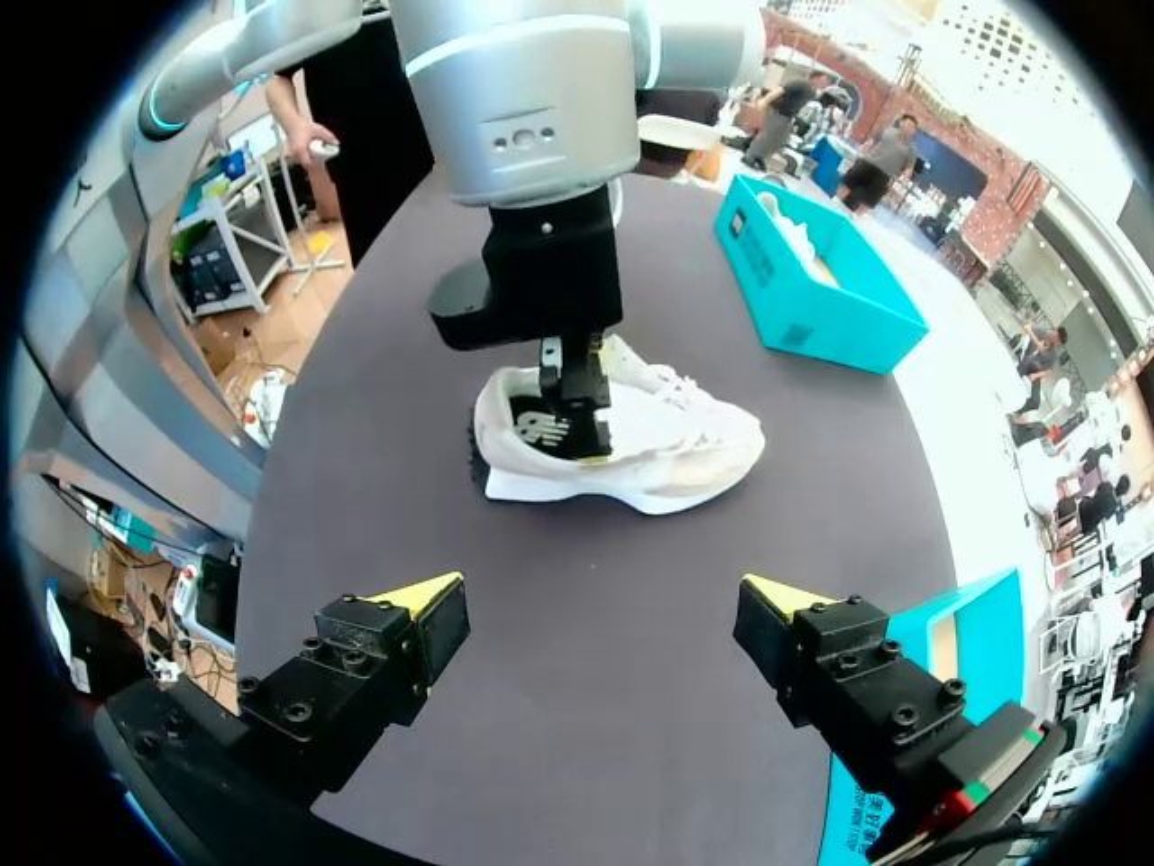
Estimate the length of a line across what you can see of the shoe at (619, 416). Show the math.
Real size: about 13.0 cm
Edge pixels: (612, 496), (627, 347)
Size in pixels = sqrt((627 - 612)^2 + (496 - 347)^2) = 150 px
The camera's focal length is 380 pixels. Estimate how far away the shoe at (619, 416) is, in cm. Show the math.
Depth = focal length * real size / size in pixels = 380 * 13.0 / 150 = 32.9 cm
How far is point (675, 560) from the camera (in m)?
0.350
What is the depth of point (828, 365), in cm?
53.7
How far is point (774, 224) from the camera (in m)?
0.466
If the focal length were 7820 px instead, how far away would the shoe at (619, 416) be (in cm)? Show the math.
Depth = focal length * real size / size in pixels = 7820 * 13.0 / 150 = 677.7 cm
